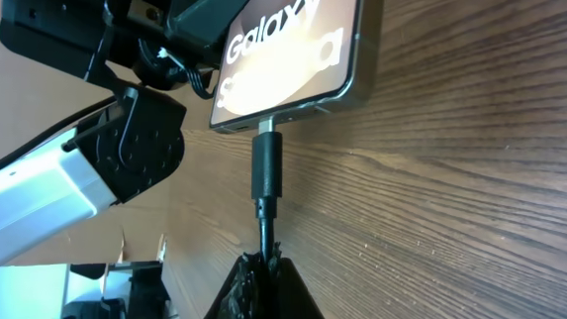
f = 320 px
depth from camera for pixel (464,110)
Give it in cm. 23.0 centimeters.
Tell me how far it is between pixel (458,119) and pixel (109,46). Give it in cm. 24.6 centimeters.
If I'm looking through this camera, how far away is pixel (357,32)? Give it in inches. 2.9 inches.
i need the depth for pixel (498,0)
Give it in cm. 21.8 centimeters.
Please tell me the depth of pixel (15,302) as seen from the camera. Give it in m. 2.671 meters.
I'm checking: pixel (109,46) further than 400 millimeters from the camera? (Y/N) N.
